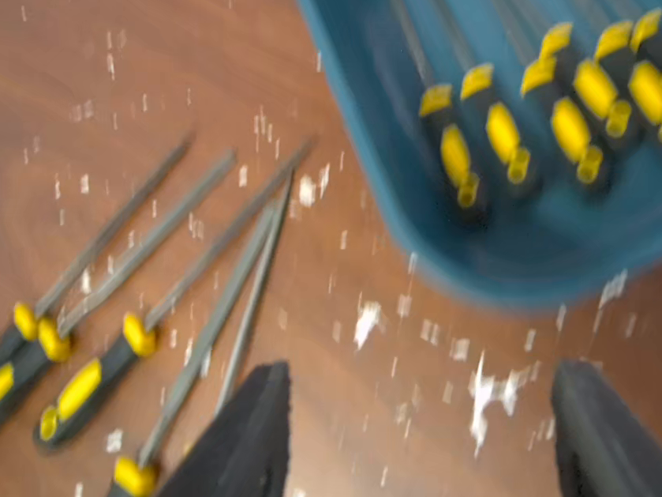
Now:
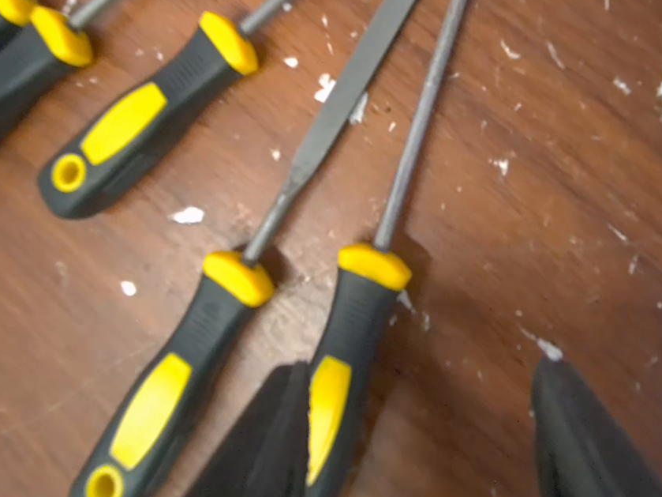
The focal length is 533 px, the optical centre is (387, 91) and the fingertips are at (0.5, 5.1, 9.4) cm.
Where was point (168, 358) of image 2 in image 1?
out of view
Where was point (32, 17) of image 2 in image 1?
[39, 330]
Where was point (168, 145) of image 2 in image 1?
[104, 402]
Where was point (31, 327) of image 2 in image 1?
out of view
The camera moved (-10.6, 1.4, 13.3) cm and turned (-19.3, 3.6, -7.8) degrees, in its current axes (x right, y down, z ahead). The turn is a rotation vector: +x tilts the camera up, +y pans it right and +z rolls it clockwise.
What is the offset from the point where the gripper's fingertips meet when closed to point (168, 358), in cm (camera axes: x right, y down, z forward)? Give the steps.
In image 1: out of view, so can't triangulate
Estimated depth ≈ 12.2 cm
Right of the camera ≈ -5.0 cm
Down from the camera ≈ 5.7 cm
From the fingertips = (right, down, depth) - fingertips = (-5.0, 5.7, 12.2) - (0.5, 5.1, 9.4) = (-5.5, 0.6, 2.8) cm
Is that point where the fingertips would close? no
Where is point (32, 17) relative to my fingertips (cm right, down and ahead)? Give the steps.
In image 1: (39, 330)
Lens distortion: small, but non-square pixels can throw off triangulation
Estimated depth ≈ 14.8 cm
Right of the camera ≈ -9.9 cm
Down from the camera ≈ -1.9 cm
From the fingertips = (right, down, depth) - fingertips = (-9.9, -1.9, 14.8) - (0.5, 5.1, 9.4) = (-10.4, -7.0, 5.4) cm
Is that point where the fingertips would close? no
